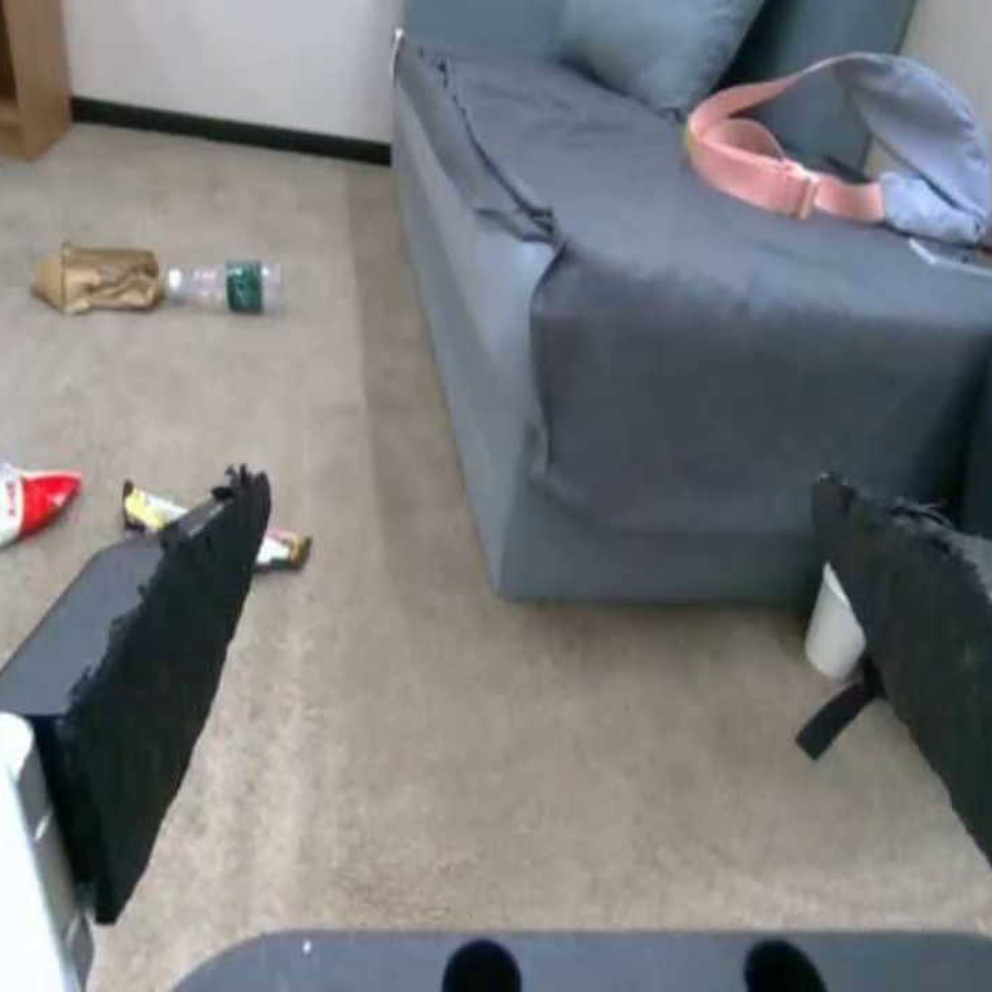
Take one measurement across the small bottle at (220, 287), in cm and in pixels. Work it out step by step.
Real span ~ 18.3 cm
Edge pixels: (166, 287), (281, 287)
Apparent span = 281 - 166 = 115 px
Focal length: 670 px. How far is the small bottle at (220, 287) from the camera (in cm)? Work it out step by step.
Distance = focal length * real span / apparent span = 670 * 18.3 / 115 = 106.6 cm
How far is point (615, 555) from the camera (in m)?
0.72
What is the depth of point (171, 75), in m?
1.73
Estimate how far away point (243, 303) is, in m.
1.11
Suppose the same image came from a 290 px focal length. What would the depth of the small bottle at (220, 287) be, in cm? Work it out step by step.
Distance = focal length * real span / apparent span = 290 * 18.3 / 115 = 46.1 cm
